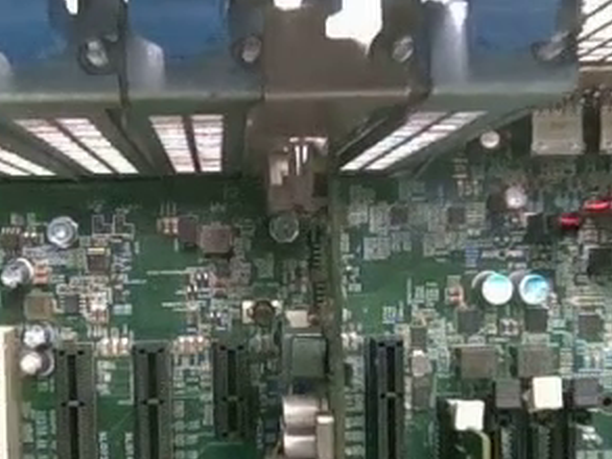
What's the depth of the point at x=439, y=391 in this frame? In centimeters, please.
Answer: 22.2 centimeters.
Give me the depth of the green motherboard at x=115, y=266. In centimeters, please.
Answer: The green motherboard at x=115, y=266 sits about 21.5 centimeters away.
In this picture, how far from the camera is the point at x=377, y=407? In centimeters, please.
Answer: Depth: 21.7 centimeters.
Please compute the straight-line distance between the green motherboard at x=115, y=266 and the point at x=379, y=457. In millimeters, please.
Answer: roughly 86 millimeters
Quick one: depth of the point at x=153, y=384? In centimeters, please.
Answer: It's roughly 21.2 centimeters from the lens.
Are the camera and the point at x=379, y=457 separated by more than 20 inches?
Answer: No.
